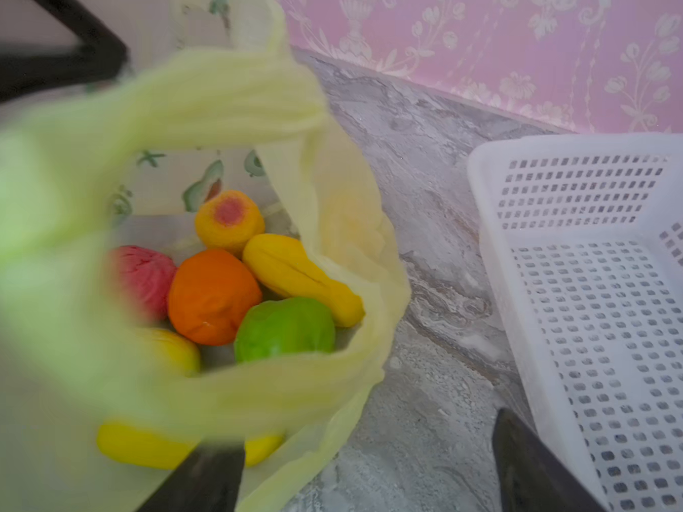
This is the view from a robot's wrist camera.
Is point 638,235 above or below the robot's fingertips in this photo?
In the photo, point 638,235 is above the robot's fingertips.
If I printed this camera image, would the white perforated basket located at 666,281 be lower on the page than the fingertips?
No.
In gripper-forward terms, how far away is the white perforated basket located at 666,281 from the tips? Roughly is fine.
Around 9 inches to go.
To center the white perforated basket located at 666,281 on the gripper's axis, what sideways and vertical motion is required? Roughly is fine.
The gripper should go 12 inches to the right and 4 inches down.
